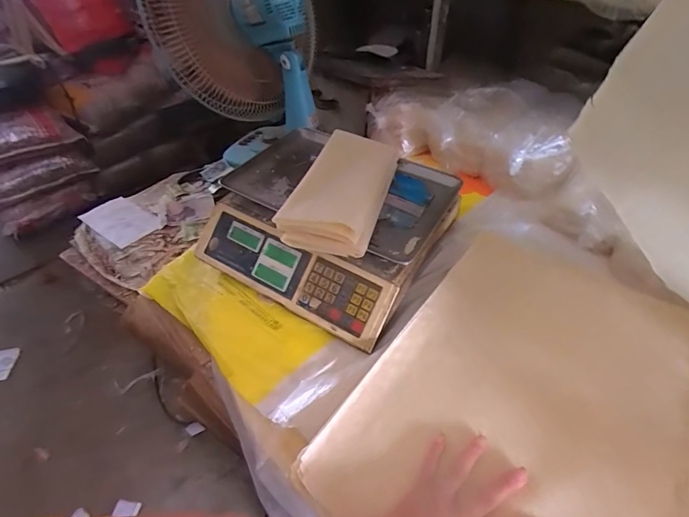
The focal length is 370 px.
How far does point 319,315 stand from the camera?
0.523 metres

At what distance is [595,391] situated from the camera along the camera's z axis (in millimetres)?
409

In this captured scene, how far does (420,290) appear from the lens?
578 mm

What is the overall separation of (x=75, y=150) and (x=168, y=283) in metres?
1.096

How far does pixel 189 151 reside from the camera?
5.099 feet

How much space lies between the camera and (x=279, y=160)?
2.164ft

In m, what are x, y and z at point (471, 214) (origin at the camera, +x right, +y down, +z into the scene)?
(0.237, -0.082, 0.694)

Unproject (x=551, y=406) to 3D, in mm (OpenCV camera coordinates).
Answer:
(230, 165, 413)

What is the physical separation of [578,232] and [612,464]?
368 mm

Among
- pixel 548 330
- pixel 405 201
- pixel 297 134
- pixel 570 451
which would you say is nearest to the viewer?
pixel 570 451

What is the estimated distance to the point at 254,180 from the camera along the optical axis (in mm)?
624

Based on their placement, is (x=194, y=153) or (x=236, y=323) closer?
(x=236, y=323)

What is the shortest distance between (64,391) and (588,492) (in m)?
1.178

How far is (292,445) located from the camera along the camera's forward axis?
429 millimetres

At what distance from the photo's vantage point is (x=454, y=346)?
1.593 feet

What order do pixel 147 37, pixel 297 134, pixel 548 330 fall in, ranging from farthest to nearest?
pixel 147 37
pixel 297 134
pixel 548 330

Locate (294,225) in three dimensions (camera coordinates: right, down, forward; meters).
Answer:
(-0.064, -0.042, 0.477)

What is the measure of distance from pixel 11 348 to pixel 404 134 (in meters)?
1.234

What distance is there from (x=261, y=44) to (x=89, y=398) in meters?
0.975

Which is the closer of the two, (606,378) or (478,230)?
(606,378)

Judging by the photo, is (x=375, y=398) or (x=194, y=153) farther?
(x=194, y=153)

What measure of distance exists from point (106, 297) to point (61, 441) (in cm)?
47.6

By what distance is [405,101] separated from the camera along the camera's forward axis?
0.818 m
